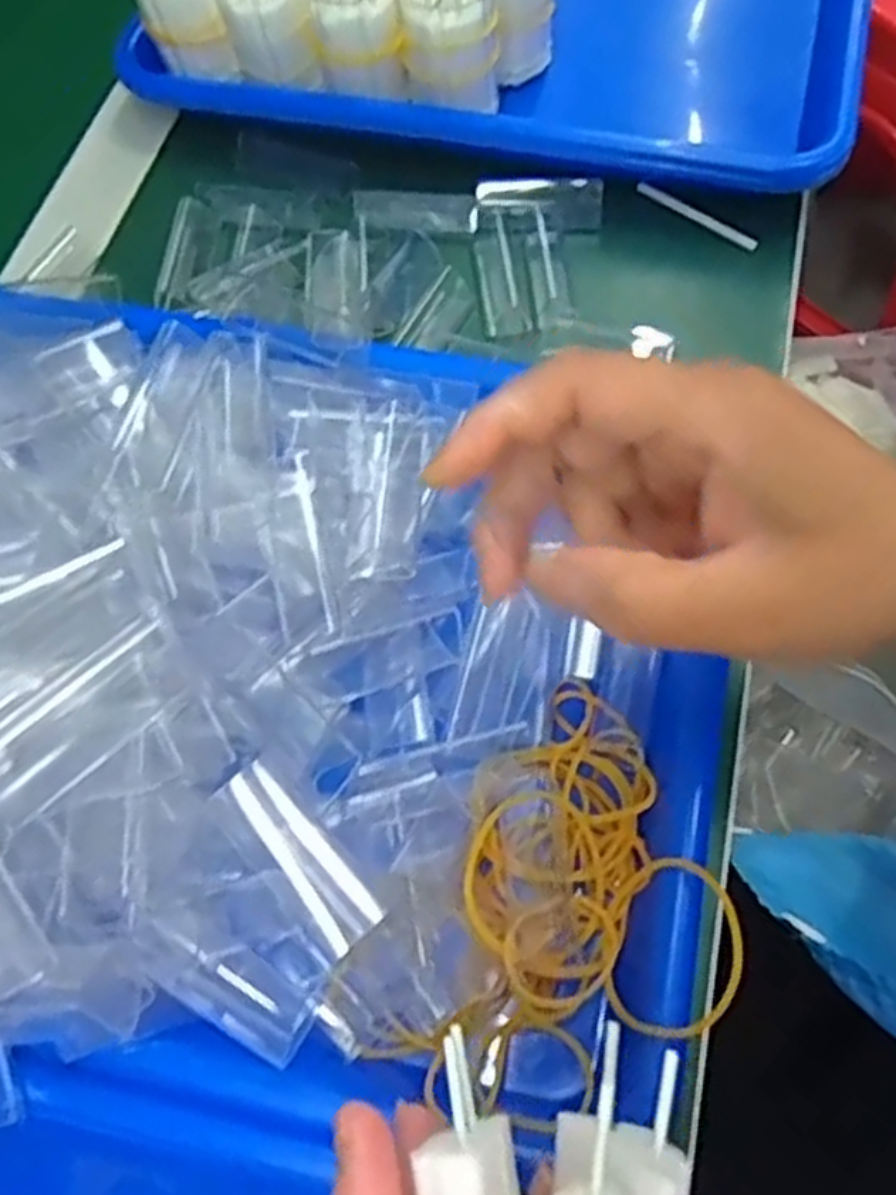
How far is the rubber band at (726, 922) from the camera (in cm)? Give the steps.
Edge pixels: (673, 857), (673, 1041)
Real size ~ 5.0 cm
Size in the image = 1041 - 857 = 184 px
Focal length ~ 980 px
Distance = focal length * real size / size in the image = 980 * 5.0 / 184 = 26.6 cm
